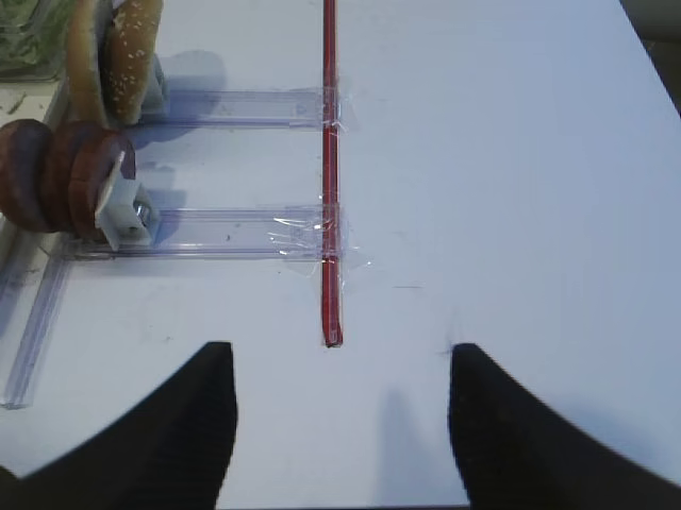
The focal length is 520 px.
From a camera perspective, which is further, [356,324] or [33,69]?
[33,69]

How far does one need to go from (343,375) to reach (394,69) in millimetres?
237

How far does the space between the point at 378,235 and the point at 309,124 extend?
10.3cm

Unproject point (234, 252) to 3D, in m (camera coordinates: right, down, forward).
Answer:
(-0.063, 0.008, 0.298)

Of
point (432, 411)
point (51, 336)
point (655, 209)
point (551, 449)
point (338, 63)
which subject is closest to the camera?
point (551, 449)

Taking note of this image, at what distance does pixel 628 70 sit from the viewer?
0.395 meters

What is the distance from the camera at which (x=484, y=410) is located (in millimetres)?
90

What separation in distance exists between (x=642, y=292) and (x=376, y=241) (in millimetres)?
148

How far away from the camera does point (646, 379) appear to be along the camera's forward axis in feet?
0.851

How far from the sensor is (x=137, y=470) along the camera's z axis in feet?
0.230

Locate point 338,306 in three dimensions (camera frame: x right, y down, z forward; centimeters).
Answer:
(-0.2, 3.6, 27.9)

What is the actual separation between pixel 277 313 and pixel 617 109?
0.280m

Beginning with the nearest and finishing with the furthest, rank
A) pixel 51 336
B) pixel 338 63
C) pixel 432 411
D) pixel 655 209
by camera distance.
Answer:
1. pixel 432 411
2. pixel 51 336
3. pixel 655 209
4. pixel 338 63

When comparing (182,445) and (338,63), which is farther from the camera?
(338,63)

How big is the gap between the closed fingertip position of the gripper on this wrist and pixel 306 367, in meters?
0.146

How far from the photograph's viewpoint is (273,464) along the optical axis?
0.771 feet

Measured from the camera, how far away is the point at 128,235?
0.942ft

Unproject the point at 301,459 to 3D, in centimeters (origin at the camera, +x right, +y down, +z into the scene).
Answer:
(-1.9, 10.0, 23.7)

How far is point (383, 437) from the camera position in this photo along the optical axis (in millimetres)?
243

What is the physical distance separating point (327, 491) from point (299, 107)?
24.7cm

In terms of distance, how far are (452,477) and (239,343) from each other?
19.0 centimetres

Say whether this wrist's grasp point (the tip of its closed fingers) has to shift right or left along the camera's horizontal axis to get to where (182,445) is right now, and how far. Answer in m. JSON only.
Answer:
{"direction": "left", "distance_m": 0.024}

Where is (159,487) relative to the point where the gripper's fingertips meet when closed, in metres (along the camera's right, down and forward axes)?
(-0.024, 0.000, -0.050)

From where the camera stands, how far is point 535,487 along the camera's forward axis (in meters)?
0.069

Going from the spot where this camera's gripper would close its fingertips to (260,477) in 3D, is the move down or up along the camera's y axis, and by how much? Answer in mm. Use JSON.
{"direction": "down", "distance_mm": 73}

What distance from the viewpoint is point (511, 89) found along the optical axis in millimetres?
379

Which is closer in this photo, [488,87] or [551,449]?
[551,449]
